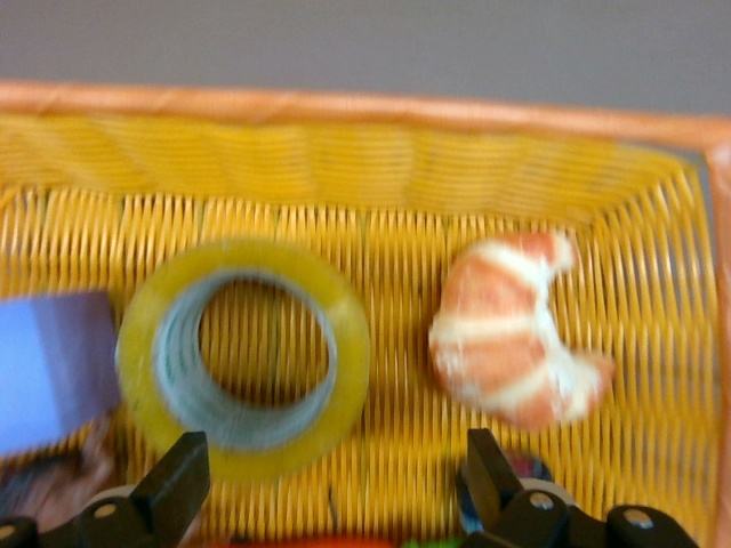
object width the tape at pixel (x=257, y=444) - 11.2 cm
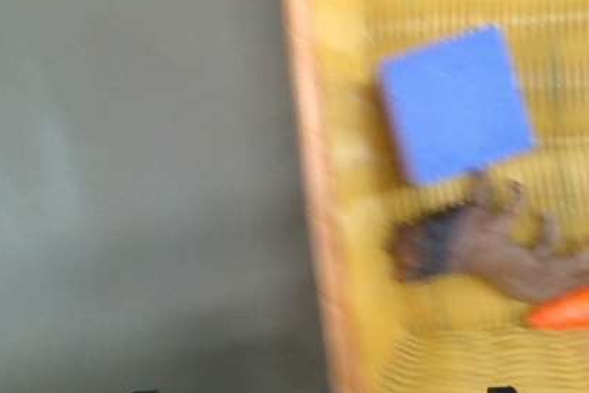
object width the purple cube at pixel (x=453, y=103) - 6.3 cm
